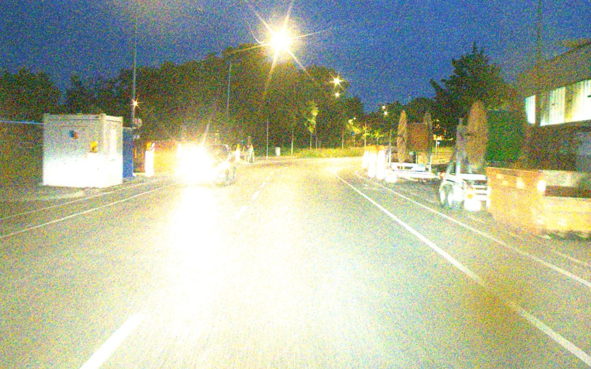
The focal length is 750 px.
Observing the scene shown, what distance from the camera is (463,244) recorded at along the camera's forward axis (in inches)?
481

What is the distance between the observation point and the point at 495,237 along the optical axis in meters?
13.5

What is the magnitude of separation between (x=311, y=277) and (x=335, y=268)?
751 mm

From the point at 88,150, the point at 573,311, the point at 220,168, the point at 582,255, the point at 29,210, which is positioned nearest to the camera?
the point at 573,311

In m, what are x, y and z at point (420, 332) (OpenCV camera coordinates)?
(1.07, 1.21, 6.50)

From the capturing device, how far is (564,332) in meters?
6.71

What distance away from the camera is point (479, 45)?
220ft

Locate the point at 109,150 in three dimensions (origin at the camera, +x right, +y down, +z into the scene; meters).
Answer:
(-6.98, -1.21, 28.19)

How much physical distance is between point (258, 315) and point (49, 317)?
1922 millimetres

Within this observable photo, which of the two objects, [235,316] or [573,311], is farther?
[573,311]

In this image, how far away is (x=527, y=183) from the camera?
14722 mm

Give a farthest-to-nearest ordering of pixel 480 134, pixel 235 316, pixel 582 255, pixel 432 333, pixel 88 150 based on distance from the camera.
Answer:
pixel 88 150 > pixel 480 134 > pixel 582 255 > pixel 235 316 > pixel 432 333

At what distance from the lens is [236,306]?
7367mm

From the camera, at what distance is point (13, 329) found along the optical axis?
21.4 feet

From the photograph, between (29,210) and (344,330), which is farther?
(29,210)

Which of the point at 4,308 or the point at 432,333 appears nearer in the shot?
the point at 432,333

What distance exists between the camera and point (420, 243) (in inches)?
476

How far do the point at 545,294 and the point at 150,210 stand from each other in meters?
10.8

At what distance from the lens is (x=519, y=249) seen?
469 inches

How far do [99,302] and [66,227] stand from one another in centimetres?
695

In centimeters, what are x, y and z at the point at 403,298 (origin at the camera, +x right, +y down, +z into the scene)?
(113, 113, 791)

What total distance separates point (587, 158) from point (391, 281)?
73.2 feet

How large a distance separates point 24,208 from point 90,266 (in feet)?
30.6
